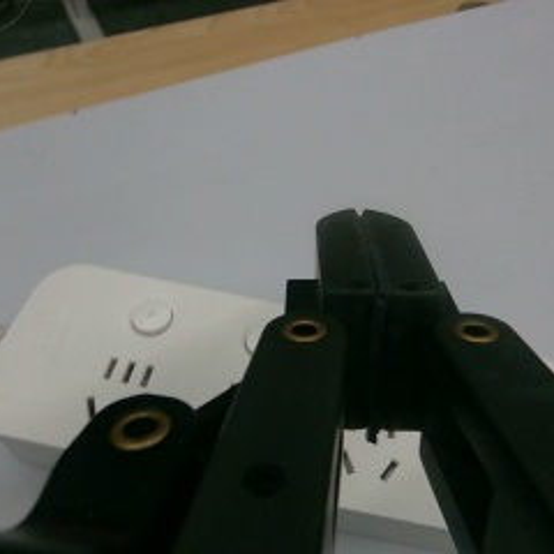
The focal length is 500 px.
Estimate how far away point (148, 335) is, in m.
0.179
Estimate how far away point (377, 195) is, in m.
0.281
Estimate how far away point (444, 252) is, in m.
0.261
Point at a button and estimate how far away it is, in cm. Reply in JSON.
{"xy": [151, 317], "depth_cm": 18.1}
